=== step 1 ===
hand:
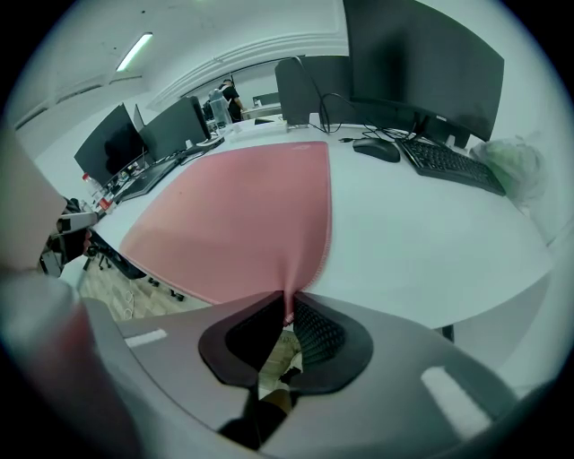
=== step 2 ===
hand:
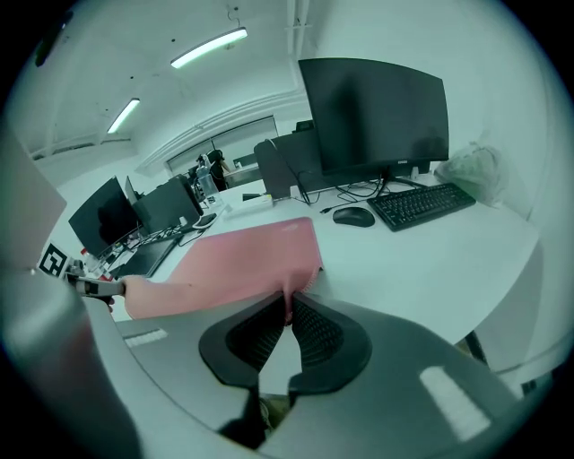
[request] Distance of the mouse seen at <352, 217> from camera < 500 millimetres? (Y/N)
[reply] Y.
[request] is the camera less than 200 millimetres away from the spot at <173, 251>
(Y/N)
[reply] N.
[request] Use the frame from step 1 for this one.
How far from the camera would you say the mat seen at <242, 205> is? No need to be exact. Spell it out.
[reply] One hundred eighty-one millimetres.
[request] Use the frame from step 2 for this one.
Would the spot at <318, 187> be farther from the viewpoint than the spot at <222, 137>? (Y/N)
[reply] N.
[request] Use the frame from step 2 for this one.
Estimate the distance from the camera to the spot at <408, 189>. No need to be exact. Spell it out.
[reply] Three hundred ninety-eight millimetres.
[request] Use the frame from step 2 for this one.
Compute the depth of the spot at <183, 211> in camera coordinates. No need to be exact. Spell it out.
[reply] Five hundred ninety-six millimetres.
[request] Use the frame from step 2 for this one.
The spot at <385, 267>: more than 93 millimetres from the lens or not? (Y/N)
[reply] Y.
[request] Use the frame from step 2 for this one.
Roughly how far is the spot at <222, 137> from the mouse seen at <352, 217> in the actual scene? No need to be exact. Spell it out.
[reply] Four thousand one hundred forty-seven millimetres.
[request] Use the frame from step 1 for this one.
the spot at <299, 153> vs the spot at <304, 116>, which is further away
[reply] The spot at <304, 116>.
